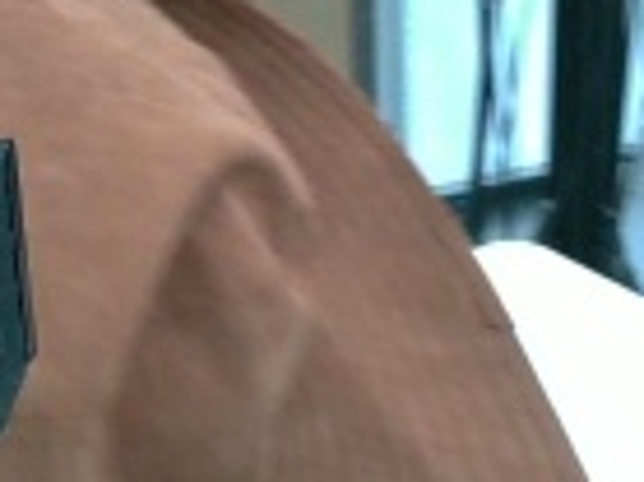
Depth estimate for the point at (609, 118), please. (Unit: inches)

~57 in

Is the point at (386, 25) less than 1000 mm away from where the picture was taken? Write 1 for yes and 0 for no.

0

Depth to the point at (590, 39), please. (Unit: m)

~1.39 m

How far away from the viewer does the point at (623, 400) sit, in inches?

~20 in

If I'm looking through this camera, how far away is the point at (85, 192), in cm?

~17 cm

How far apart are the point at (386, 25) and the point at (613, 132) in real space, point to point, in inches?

~27 in

